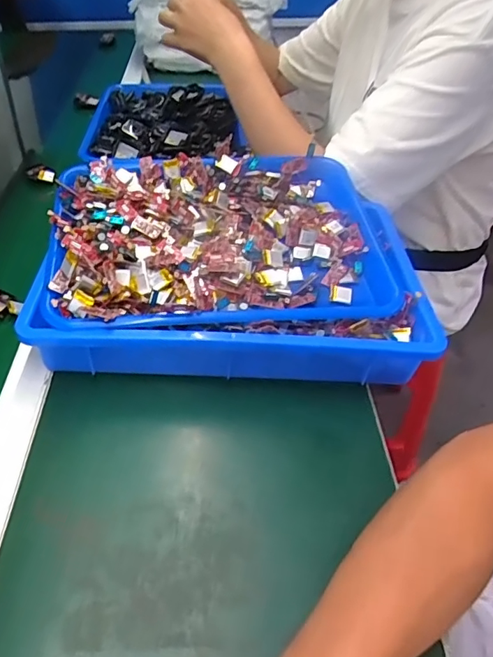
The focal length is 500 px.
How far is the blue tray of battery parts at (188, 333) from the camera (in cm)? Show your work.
Edges: (14, 322), (445, 339)
Real size ≈ 45.2 cm
Apparent size = √((445 − 14)² + (339 − 322)²) = 431 px
Distance = focal length × real size ÷ apparent size = 500 × 45.2 ÷ 431 = 52.4 cm
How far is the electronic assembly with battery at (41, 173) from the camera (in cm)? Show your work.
Edges: (25, 171), (56, 176)
Real size ≈ 4.7 cm
Apparent size = √((56 − 25)² + (176 − 171)²) = 31 px
Distance = focal length × real size ÷ apparent size = 500 × 4.7 ÷ 31 = 75.8 cm
